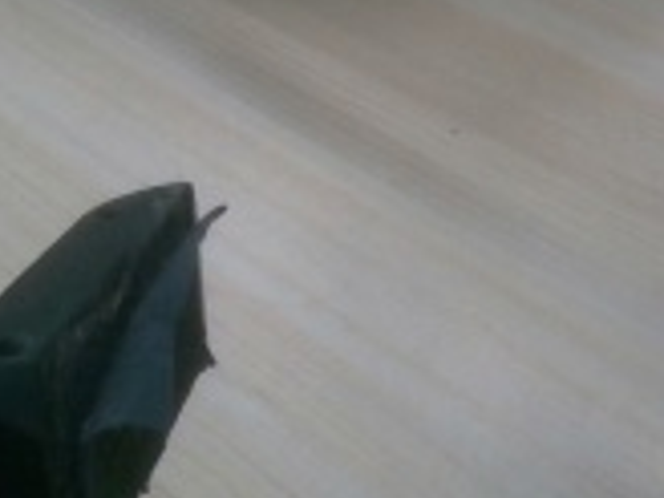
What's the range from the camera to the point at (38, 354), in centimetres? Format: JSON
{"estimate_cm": 6.7}

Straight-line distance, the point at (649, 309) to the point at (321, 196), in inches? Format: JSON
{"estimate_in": 2.5}

